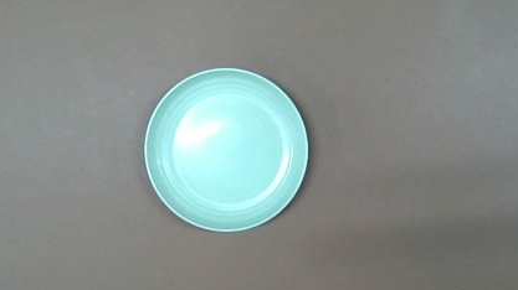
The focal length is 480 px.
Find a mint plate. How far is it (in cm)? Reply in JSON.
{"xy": [226, 149], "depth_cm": 60.9}
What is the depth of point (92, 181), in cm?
62.0
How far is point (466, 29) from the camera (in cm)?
59.4
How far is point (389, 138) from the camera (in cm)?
60.7
